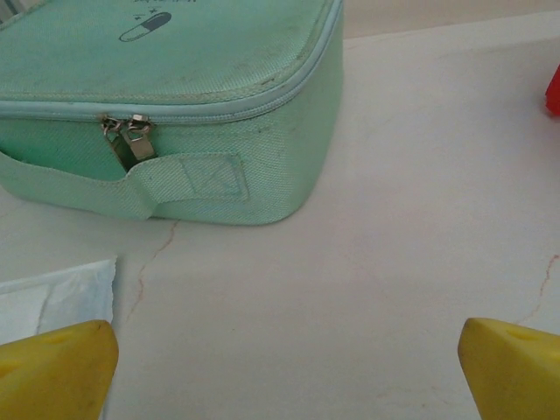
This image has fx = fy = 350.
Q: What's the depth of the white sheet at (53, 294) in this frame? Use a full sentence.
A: The white sheet at (53, 294) has a depth from the camera of 19.5 centimeters.
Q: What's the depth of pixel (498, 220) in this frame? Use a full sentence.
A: Pixel (498, 220) has a depth from the camera of 19.2 centimeters.
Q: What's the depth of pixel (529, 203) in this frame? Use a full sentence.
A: Pixel (529, 203) has a depth from the camera of 19.7 centimeters.
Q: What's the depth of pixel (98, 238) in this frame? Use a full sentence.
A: Pixel (98, 238) has a depth from the camera of 22.3 centimeters.
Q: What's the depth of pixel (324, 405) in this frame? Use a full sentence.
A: Pixel (324, 405) has a depth from the camera of 14.3 centimeters.
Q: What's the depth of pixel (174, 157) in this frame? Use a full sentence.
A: Pixel (174, 157) has a depth from the camera of 17.0 centimeters.
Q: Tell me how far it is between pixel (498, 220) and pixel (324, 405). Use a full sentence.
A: The direct distance between pixel (498, 220) and pixel (324, 405) works out to 13.8 centimeters.
